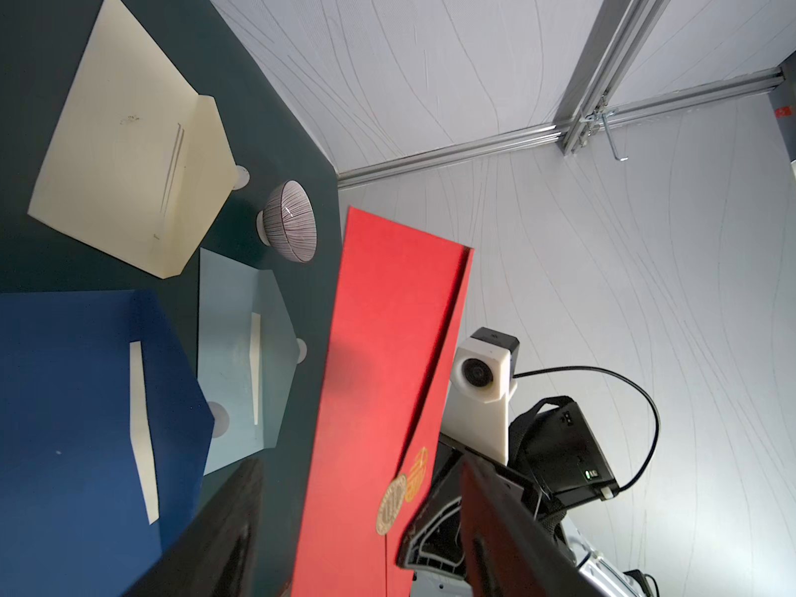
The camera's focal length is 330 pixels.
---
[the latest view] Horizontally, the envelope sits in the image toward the left.
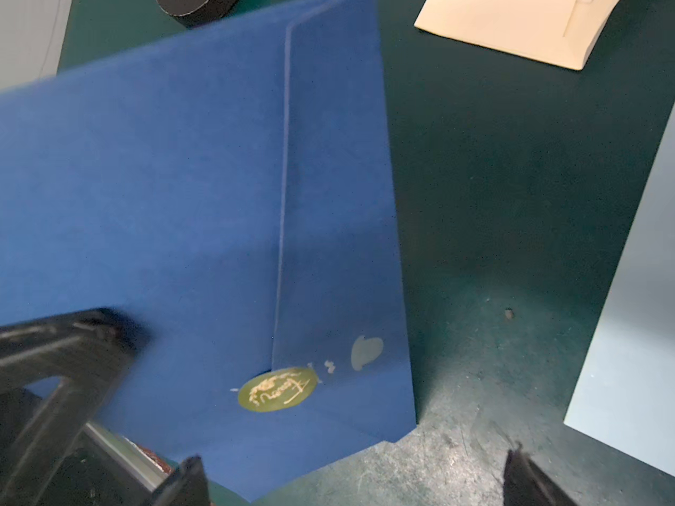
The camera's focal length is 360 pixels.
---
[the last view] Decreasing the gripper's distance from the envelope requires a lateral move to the right.
